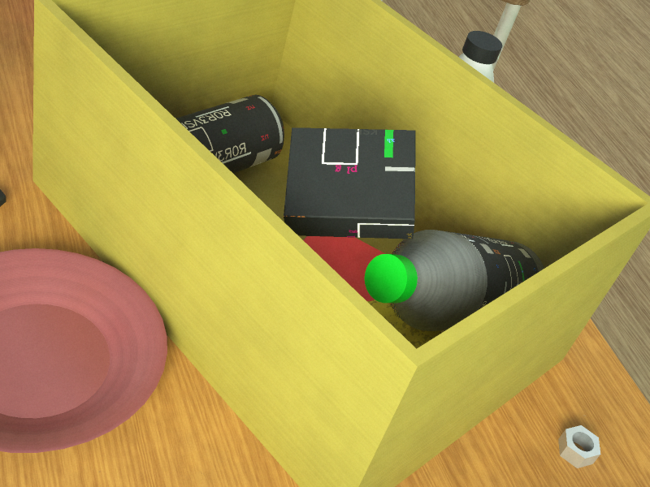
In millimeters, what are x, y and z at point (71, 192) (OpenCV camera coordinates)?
(-195, -39, 673)

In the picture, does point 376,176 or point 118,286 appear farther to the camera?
point 118,286

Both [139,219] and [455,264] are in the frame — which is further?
[139,219]

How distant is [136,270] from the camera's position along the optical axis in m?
0.64

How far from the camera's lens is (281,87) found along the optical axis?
84.4 cm

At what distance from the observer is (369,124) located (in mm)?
773

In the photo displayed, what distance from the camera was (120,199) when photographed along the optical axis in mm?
618

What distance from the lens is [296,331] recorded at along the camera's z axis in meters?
0.51

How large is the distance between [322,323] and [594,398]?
0.999 ft

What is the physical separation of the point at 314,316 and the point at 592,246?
18.8 centimetres

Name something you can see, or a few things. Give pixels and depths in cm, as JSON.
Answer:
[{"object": "box", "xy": [351, 183], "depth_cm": 56.6}]

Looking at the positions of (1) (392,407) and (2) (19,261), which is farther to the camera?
(2) (19,261)

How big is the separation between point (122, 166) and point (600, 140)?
2.26m

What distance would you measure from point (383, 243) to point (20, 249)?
30.0 centimetres

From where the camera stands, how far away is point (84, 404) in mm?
574

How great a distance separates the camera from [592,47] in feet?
10.05

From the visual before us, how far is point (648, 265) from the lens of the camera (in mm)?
2234

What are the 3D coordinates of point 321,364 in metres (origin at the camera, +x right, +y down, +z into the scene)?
(-0.002, 0.070, 0.506)
